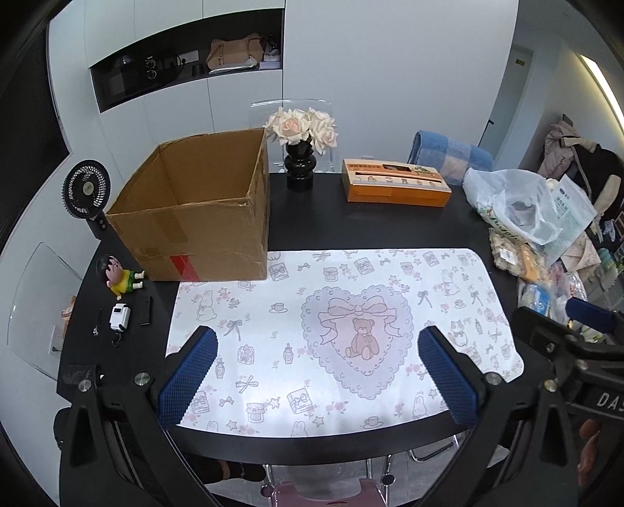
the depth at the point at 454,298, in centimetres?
It's 50.3 cm away.

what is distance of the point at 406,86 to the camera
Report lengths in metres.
Around 1.090 m.

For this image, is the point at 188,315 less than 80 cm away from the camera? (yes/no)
Yes.

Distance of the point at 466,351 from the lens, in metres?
It's about 0.421 m away.

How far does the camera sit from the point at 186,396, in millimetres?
Looks like 75 mm.

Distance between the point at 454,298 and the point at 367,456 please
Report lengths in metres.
Close to 0.399 m.

